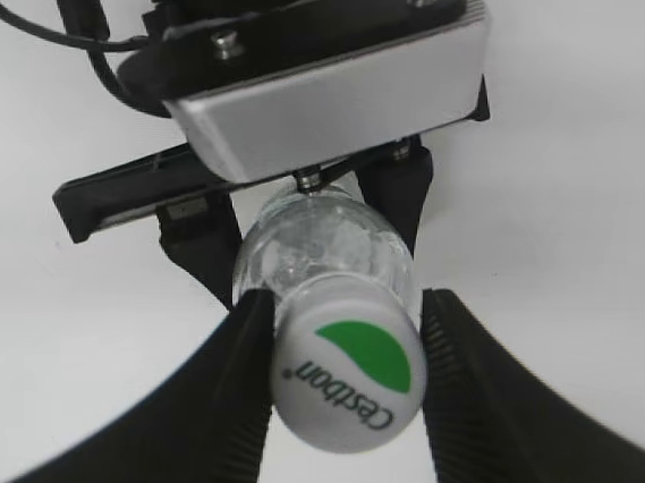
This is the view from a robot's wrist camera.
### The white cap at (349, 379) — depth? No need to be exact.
108 mm.

